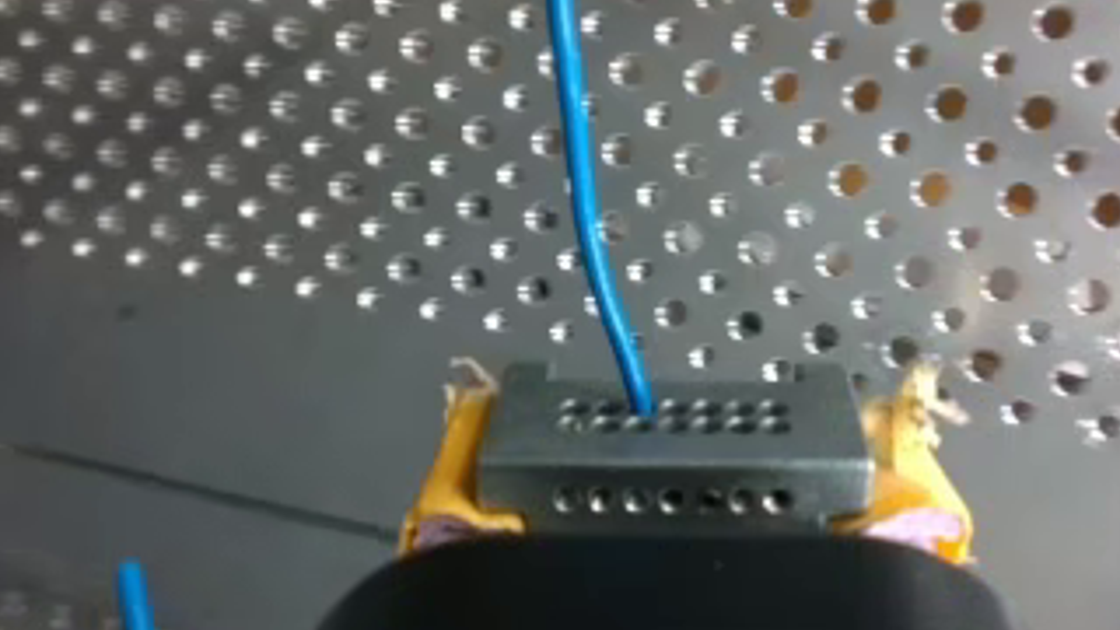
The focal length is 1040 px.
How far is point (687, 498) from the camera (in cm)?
11.6
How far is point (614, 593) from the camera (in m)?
0.082
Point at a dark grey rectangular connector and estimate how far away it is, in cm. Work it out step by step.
Pixel: (747, 460)
Edges: (484, 448), (866, 448)
Size in the image = 866 − 484 = 382 px
Real size ≈ 4.2 cm
Depth = focal length × real size / size in the image = 1040 × 4.2 / 382 = 11.4 cm
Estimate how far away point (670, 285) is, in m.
0.276
